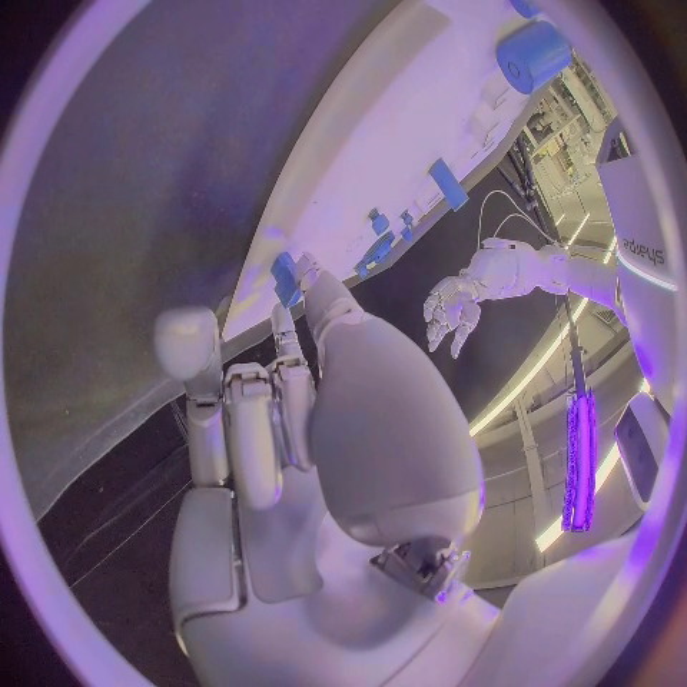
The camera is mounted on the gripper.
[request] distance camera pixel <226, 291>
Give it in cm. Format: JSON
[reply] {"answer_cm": 11.8}
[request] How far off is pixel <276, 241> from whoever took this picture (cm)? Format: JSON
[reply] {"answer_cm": 10.5}
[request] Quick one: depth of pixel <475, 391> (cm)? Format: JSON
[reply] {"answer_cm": 116.9}
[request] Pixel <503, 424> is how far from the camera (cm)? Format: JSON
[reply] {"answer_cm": 207.3}
